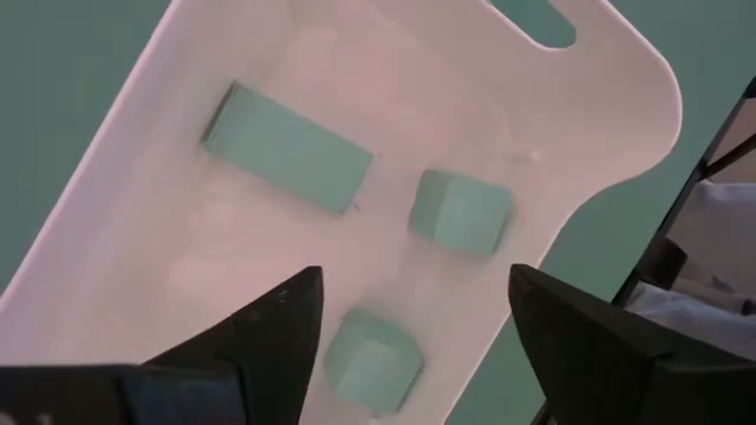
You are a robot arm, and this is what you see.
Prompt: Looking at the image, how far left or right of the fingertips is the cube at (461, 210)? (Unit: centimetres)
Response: right: 2.5

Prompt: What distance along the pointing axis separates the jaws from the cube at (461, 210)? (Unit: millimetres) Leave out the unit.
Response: 65

